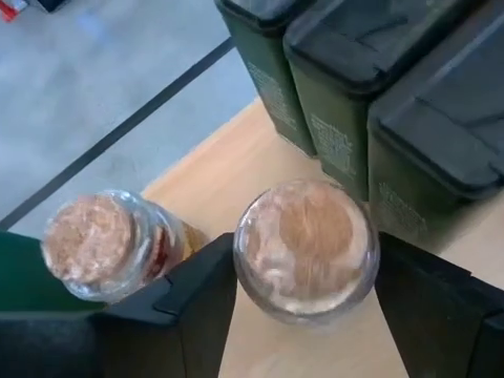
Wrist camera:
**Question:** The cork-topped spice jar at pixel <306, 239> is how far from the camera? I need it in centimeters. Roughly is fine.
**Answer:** about 9 cm

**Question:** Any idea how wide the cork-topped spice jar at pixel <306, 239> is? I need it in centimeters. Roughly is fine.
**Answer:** about 4 cm

